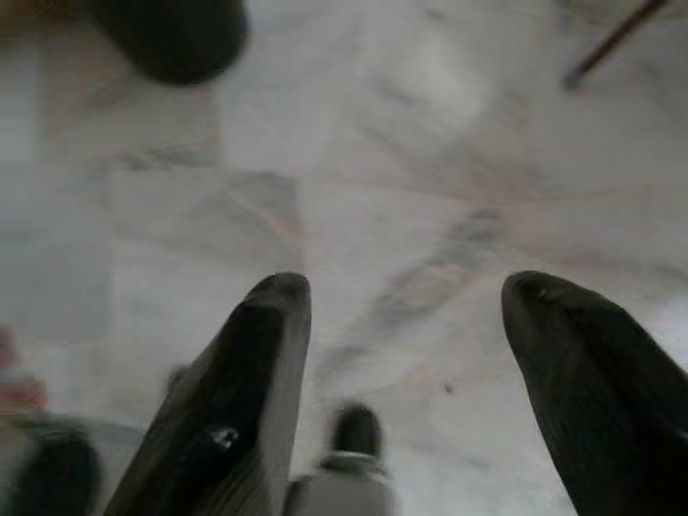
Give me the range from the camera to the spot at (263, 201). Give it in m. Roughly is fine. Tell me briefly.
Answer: I'd estimate 0.74 m.
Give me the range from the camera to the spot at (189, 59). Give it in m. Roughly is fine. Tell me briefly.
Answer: I'd estimate 0.78 m.
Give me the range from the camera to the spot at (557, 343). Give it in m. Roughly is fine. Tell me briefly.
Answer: I'd estimate 0.07 m.
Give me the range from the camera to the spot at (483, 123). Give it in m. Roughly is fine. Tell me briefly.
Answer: I'd estimate 0.79 m.
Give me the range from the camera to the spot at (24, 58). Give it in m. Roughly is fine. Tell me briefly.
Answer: I'd estimate 0.84 m.
